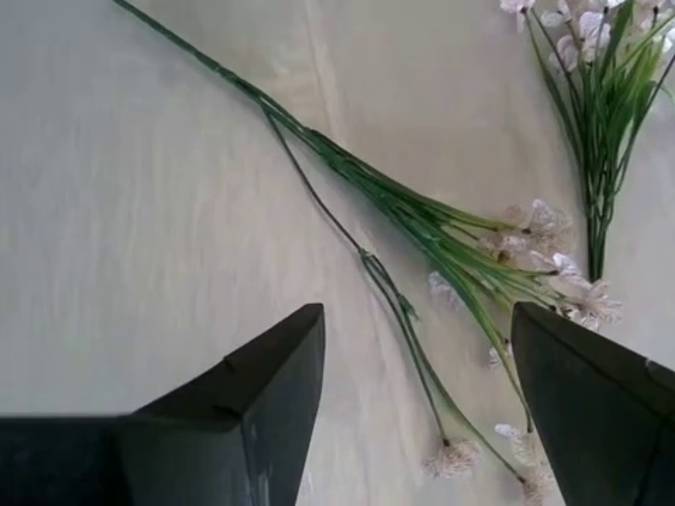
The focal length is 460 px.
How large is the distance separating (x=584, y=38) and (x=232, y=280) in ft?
0.96

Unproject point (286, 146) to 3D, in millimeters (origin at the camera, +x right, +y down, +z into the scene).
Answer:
(-30, -64, 277)

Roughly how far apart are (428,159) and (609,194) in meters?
0.13

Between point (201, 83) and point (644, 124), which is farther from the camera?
point (644, 124)

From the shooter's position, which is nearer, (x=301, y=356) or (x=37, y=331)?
(x=301, y=356)

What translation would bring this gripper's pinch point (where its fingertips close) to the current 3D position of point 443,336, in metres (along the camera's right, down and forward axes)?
(0.044, 0.032, 0.160)

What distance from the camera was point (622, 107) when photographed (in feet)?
1.00

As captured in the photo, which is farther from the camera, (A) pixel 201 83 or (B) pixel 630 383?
(A) pixel 201 83

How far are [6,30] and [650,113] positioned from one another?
17.16 inches

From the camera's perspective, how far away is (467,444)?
0.26m

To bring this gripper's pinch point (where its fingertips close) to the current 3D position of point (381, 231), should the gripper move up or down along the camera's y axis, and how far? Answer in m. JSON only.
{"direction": "up", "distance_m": 0.031}

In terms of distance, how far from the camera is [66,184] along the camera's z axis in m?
0.25

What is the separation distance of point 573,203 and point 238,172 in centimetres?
22.6

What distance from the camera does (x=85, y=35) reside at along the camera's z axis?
0.894ft

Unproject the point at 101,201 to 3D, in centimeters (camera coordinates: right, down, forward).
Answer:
(-12.5, -2.7, 25.3)

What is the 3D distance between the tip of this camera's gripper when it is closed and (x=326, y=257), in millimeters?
162

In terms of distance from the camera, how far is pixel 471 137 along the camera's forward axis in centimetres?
30.3

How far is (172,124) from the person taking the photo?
269mm

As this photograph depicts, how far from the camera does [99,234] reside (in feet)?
0.82

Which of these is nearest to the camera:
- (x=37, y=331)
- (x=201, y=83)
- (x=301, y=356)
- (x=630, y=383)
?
(x=630, y=383)

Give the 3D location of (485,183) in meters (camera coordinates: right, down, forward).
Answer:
(0.099, -0.046, 0.297)

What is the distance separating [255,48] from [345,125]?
0.243 feet

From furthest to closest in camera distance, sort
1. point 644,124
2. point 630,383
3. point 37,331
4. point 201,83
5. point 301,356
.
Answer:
point 644,124 → point 201,83 → point 37,331 → point 301,356 → point 630,383

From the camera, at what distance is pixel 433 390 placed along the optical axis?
26.1 cm

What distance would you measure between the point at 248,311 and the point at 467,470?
0.494 feet

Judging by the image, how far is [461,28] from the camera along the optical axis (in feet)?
1.05

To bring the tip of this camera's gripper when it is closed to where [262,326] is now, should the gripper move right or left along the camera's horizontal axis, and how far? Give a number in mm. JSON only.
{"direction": "left", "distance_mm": 59}
